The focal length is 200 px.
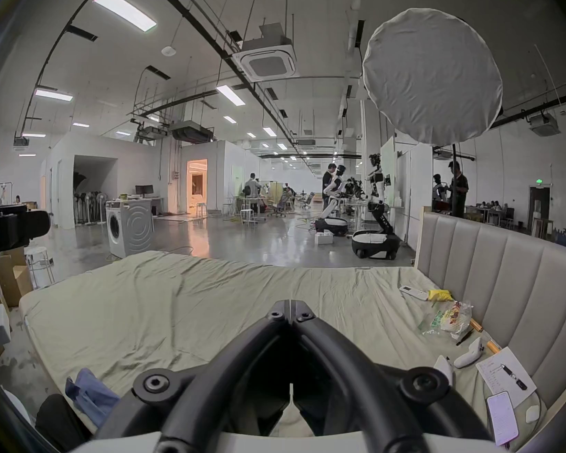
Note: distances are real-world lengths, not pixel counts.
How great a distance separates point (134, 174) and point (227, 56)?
18.636 ft

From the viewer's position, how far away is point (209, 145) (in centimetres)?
708.6

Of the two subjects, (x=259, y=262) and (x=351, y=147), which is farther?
(x=351, y=147)

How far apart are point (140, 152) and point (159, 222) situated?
307.5cm

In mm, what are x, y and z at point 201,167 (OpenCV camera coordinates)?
(-3367, -2420, 7398)

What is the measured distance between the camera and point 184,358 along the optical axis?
419 millimetres

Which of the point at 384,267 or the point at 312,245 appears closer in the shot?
the point at 384,267

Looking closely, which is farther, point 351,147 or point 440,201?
point 351,147

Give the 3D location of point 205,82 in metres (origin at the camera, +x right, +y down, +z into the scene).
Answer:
(-2.802, -5.061, 5.321)

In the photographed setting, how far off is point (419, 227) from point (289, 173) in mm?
6818

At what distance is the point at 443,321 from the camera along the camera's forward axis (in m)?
0.466

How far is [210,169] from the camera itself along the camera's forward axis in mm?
7200

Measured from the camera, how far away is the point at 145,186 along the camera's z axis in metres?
6.229

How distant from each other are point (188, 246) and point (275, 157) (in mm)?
5291

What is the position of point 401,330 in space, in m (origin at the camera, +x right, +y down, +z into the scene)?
(0.386, 0.348, 0.508)

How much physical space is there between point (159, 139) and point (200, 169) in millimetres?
2286

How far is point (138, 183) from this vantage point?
6.099 metres

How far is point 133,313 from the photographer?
56.5 centimetres

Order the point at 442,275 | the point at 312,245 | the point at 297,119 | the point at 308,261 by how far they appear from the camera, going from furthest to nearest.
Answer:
the point at 297,119, the point at 312,245, the point at 308,261, the point at 442,275

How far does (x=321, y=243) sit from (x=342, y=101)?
574.7 centimetres

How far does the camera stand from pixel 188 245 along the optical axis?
10.980ft

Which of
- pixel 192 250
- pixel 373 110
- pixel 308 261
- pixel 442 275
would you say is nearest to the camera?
pixel 442 275

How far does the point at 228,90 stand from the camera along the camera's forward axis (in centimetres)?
381.4
